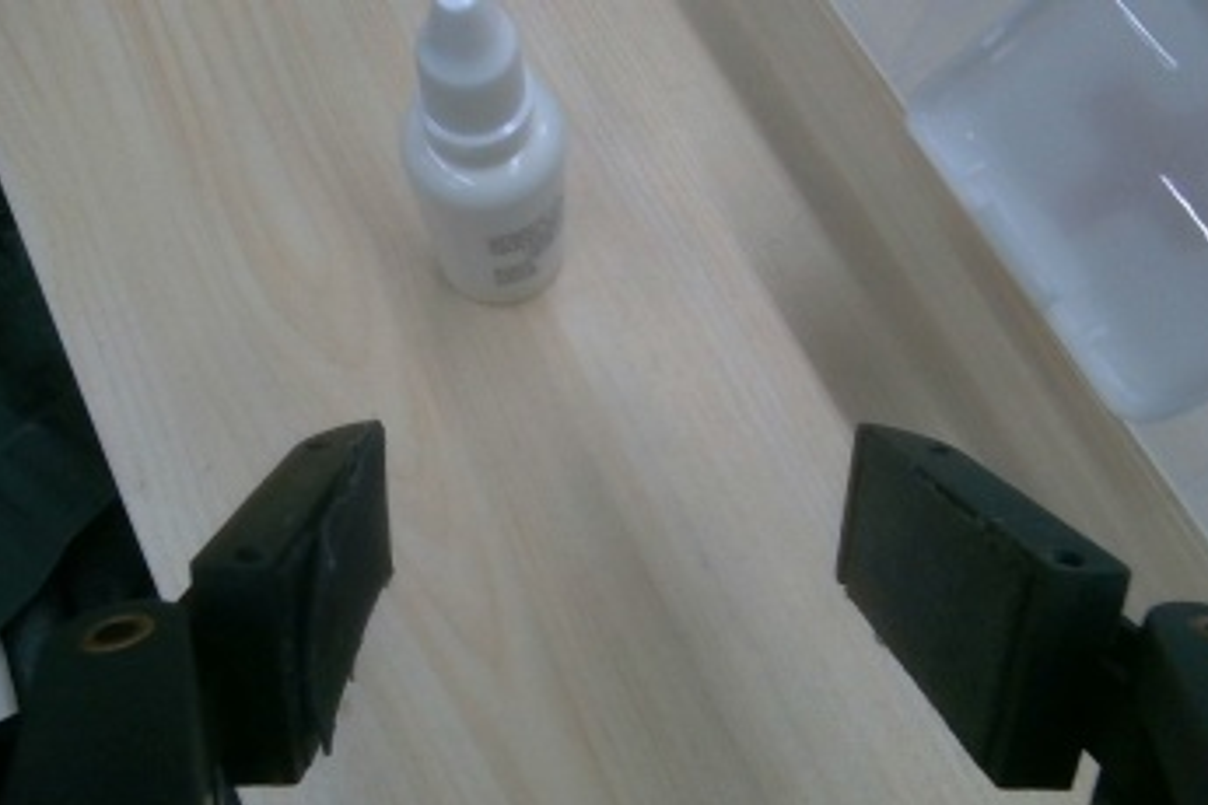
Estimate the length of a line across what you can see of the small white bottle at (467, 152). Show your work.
True span ≈ 2.8 cm
Edge pixels: (404, 152), (561, 152)
Apparent span = 561 - 404 = 157 px
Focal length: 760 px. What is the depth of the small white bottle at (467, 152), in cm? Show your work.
Distance = focal length · true span / apparent span = 760 · 2.8 / 157 = 13.6 cm
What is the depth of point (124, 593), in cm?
24.3
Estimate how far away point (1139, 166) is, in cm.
11.6
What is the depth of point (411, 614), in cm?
16.6
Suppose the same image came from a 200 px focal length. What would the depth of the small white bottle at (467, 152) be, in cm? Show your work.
Distance = focal length · true span / apparent span = 200 · 2.8 / 157 = 3.6 cm
